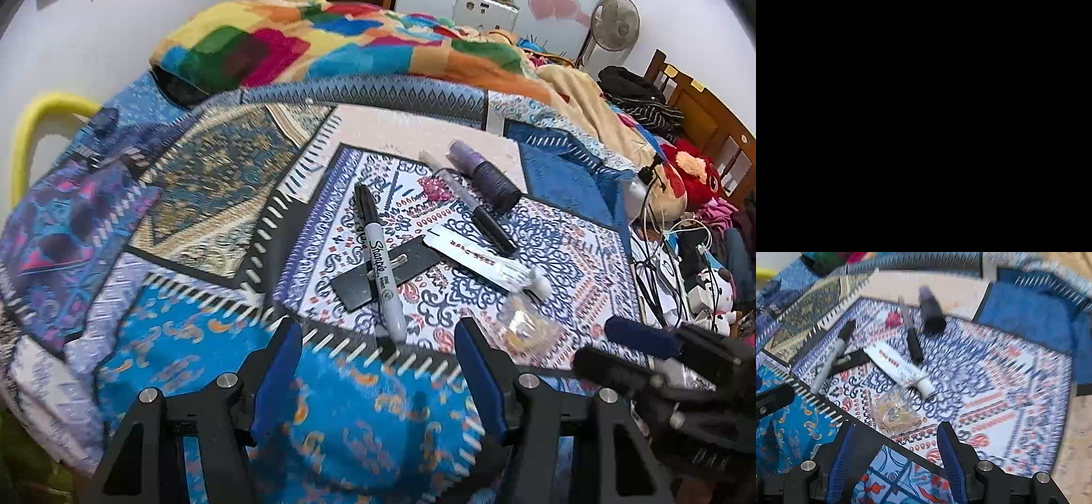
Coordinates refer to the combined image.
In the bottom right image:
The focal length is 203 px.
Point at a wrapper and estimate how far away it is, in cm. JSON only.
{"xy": [895, 412], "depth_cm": 18.7}
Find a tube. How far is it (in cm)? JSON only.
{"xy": [900, 370], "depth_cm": 20.4}
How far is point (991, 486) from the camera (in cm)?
6.3
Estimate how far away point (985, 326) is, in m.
0.214
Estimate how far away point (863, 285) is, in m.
0.329
